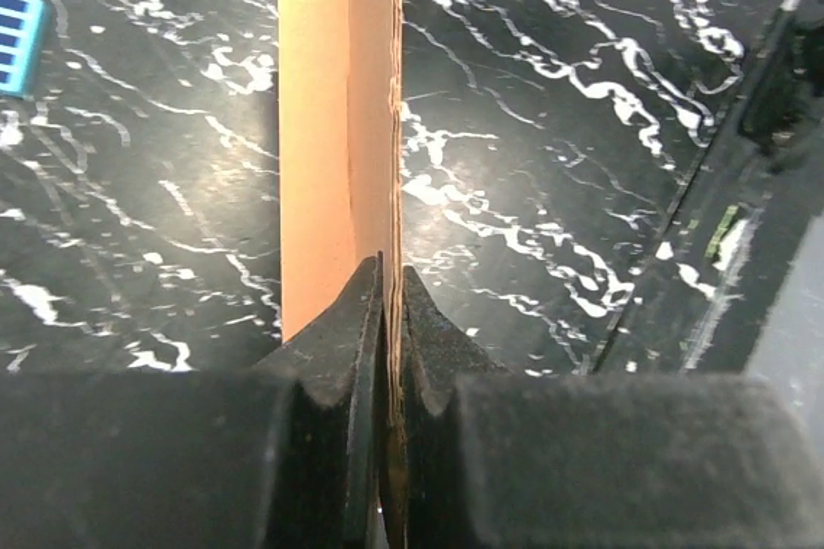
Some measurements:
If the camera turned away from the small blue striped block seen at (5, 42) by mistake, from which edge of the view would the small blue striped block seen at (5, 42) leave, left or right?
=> left
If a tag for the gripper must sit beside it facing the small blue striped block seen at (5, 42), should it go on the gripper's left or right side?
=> left
